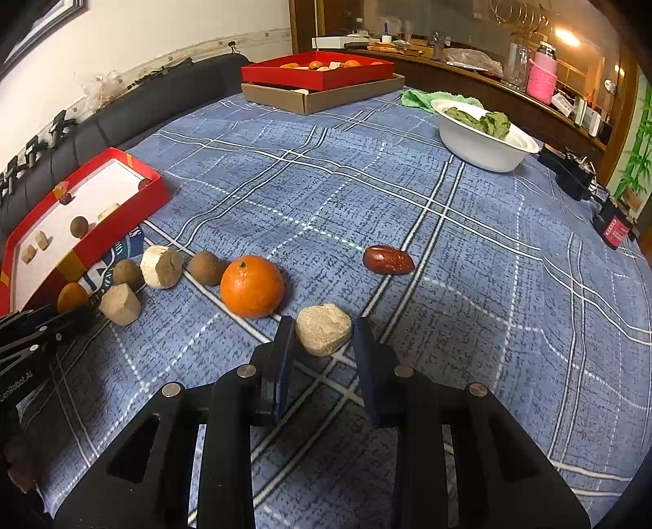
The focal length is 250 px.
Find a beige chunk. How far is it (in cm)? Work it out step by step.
Pixel: (324, 328)
Edges: (319, 305), (329, 356)
Size in pixels = √((329 − 319)² + (356 − 305)²) = 52 px
Real size ≈ 2.6 cm
Distance from the camera = focal length × real size ÷ size in pixels = 250 × 2.6 ÷ 52 = 12.5 cm
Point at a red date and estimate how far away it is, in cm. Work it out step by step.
Pixel: (388, 259)
Edges: (362, 259), (412, 261)
Size in pixels = √((412 − 362)² + (261 − 259)²) = 50 px
Real size ≈ 3.2 cm
Distance from the camera = focal length × real size ÷ size in pixels = 250 × 3.2 ÷ 50 = 16.0 cm
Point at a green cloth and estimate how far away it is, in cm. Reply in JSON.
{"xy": [420, 100], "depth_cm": 37.0}
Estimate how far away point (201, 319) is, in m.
0.13
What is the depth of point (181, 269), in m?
0.15
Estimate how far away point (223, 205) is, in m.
0.20
